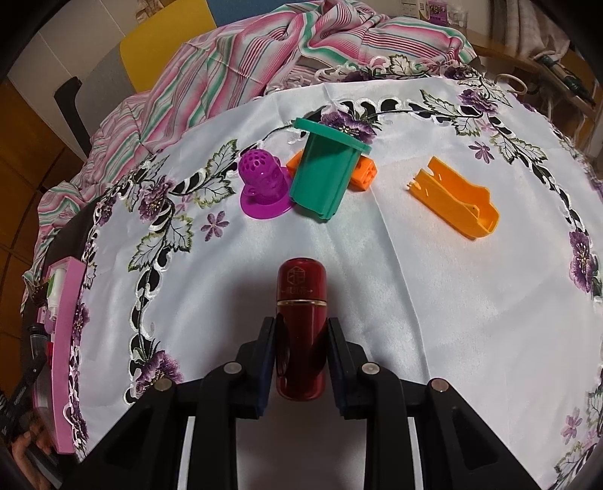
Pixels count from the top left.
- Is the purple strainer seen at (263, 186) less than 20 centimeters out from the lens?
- Yes.
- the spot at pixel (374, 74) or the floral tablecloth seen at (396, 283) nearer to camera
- The floral tablecloth seen at (396, 283).
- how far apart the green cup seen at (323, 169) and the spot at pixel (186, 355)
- 16.6 centimeters.
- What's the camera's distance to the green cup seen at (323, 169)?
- 14.2 centimeters.
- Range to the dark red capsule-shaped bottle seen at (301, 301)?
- 10.9 centimeters.
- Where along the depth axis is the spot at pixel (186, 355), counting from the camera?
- 15.1 centimeters.
